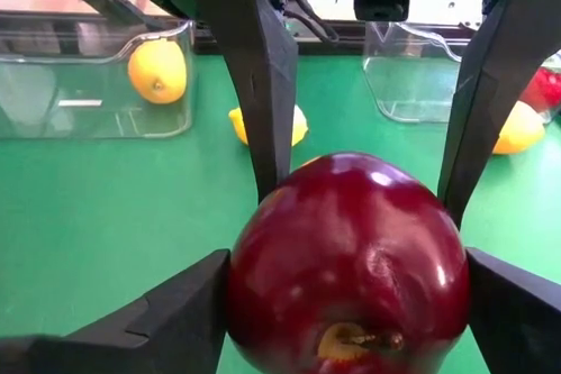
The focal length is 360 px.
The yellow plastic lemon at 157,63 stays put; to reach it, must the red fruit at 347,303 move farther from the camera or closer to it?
Farther
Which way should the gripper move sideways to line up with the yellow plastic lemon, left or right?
Left
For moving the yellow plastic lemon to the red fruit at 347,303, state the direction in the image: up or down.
Down
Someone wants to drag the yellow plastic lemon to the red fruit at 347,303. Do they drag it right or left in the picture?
Right
